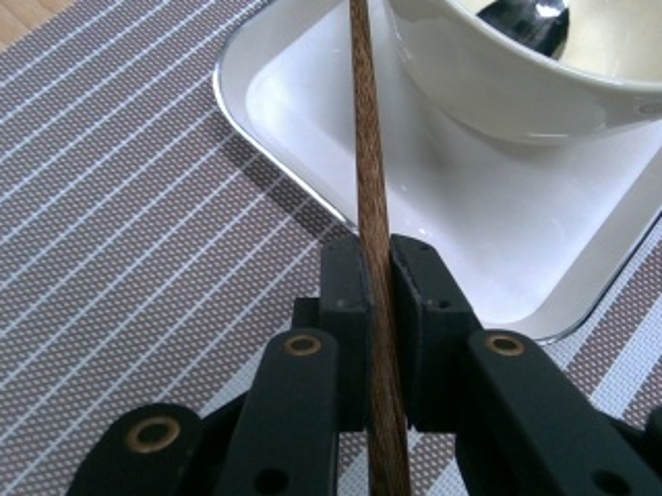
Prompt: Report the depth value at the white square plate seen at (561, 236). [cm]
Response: 16.2 cm

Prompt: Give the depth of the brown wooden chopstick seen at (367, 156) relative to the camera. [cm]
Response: 12.4 cm

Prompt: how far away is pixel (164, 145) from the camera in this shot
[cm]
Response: 16.6 cm

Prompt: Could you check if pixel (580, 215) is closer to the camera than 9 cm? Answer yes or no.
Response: No

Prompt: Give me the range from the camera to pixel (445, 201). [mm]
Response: 163 mm

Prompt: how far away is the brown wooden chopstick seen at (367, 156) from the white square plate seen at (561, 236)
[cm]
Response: 8.5 cm

